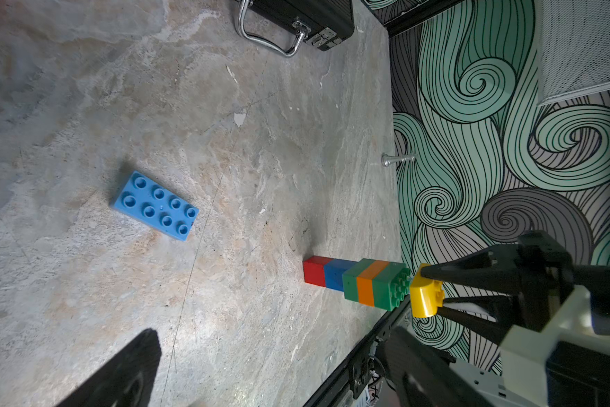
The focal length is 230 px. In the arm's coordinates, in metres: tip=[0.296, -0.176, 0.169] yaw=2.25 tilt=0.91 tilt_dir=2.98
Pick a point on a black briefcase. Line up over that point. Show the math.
Black briefcase: at (315, 14)
Spot straight below the gripper: (150, 275)
Gap right in the picture ≈ 0.180 m
Gap up in the picture ≈ 0.310 m
Picture right, in the arm's axes = (cos(yaw), sin(yaw)) = (cos(2.25), sin(2.25)) = (-0.628, 0.778)
Picture up, in the arm's axes = (-sin(yaw), cos(yaw)) = (-0.778, -0.628)
Move = gap right × picture right + gap up × picture up = 0.180 × (-0.628, 0.778) + 0.310 × (-0.778, -0.628) = (-0.354, -0.055) m
Goal = tip + move = (0.296, -0.176) + (-0.354, -0.055) = (-0.058, -0.231) m
Distance to move = √((-0.354)² + (-0.055)²) = 0.358 m
Already lined up (within 0.02 m)? 0.358 ≥ 0.02, so no
